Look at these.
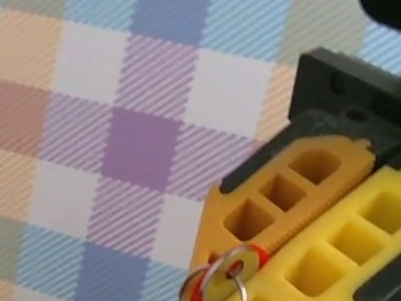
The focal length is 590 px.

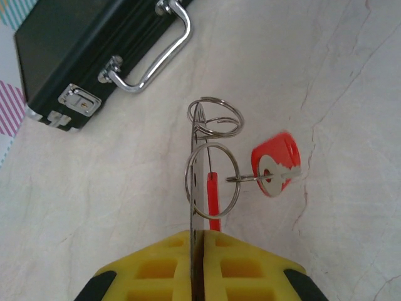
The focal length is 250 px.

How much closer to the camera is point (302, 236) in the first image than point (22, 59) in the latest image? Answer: 176 millimeters
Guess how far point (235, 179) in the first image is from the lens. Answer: 157 millimeters
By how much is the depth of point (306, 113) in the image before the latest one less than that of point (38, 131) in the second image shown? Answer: 215 millimeters
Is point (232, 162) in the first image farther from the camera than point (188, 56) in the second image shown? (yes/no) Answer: Yes
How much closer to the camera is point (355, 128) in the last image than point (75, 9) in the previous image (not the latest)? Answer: 588 millimeters
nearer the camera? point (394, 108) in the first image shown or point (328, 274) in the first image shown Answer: Point (328, 274) in the first image shown
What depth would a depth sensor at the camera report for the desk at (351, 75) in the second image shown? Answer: 161 millimeters
